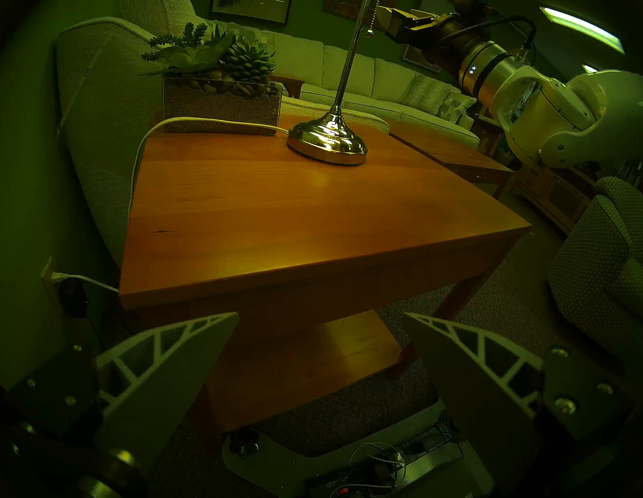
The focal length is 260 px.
Question: Could you tell me how far apart the point at (x=142, y=120) and the point at (x=318, y=10) really are (centimeters)?
Answer: 286

Question: Depth order question: does the point at (x=509, y=37) come after the point at (x=346, y=6) going away from the camera?
Answer: Yes

Question: Which sits in front relative to the camera, the point at (x=318, y=10) or the point at (x=142, y=120)?
Answer: point at (x=142, y=120)

Question: Which of these two is further from the camera: the point at (x=374, y=85), the point at (x=272, y=171)?
Answer: point at (x=374, y=85)

